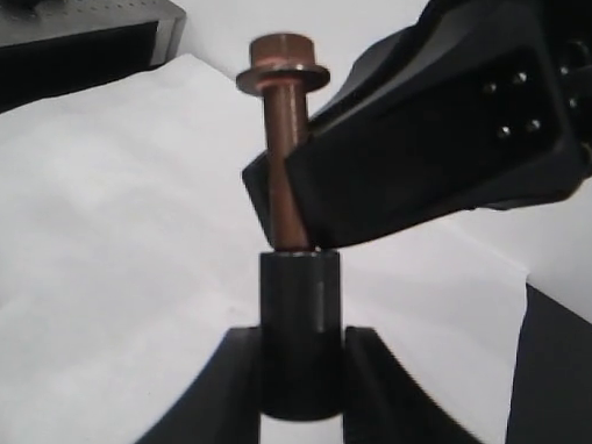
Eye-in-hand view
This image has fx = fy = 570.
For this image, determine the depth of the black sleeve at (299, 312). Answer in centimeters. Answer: 11.1 cm
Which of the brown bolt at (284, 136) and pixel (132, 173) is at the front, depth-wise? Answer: the brown bolt at (284, 136)
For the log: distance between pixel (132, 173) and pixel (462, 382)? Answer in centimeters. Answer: 39.4 cm
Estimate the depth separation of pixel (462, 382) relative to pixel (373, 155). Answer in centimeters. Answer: 44.1 cm
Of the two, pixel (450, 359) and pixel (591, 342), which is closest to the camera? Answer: pixel (450, 359)
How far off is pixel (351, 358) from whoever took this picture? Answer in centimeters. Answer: 10.1 cm
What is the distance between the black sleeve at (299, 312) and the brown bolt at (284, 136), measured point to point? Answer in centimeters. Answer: 3.6 cm
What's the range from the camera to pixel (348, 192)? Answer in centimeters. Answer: 12.4 cm
